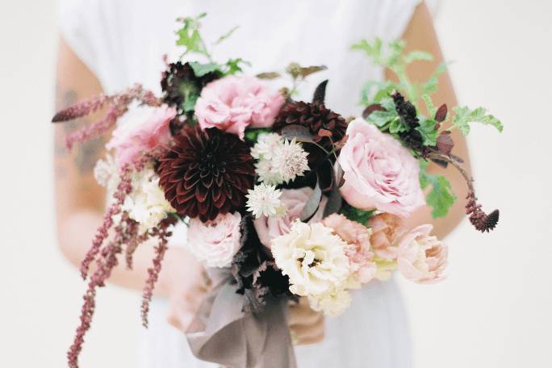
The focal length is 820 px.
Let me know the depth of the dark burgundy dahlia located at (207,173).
72.7 cm.
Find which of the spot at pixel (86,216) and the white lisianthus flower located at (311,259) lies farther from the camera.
The spot at pixel (86,216).
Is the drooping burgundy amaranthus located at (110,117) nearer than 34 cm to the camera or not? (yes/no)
No.
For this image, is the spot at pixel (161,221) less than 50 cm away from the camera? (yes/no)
No.
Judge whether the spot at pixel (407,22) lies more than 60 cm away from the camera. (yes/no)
Yes.
